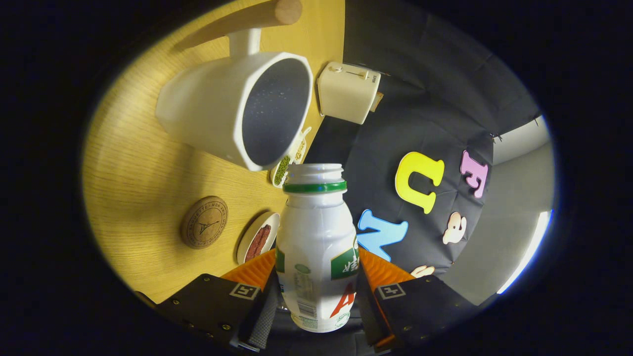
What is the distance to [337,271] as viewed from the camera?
8.5 centimetres

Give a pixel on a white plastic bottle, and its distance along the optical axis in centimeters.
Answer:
(317, 247), 8.4 centimeters

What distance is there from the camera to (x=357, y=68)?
293 millimetres

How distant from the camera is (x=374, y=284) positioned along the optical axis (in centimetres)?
7.8

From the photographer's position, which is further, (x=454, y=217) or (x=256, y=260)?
(x=454, y=217)

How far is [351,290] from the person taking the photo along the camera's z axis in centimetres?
9.2

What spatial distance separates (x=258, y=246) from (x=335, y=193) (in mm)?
324

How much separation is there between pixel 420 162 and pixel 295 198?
743 millimetres

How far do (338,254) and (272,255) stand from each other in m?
0.065

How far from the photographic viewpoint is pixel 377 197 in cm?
66.3

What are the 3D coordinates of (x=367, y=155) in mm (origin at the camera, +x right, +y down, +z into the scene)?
(209, -140, 664)

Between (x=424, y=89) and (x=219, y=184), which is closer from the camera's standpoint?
(x=219, y=184)

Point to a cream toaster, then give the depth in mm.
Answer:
(348,91), 331 mm

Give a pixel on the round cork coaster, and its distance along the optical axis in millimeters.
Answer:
(203, 222), 172 millimeters

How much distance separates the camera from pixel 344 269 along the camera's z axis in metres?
0.088

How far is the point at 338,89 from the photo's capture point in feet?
1.094

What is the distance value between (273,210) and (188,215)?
0.331m

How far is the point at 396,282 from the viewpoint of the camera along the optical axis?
7.6 cm

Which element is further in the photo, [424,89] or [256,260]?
[424,89]

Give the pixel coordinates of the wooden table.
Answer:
(133, 168)

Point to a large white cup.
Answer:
(233,106)

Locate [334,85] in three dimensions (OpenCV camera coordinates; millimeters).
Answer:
(38, -275, 324)
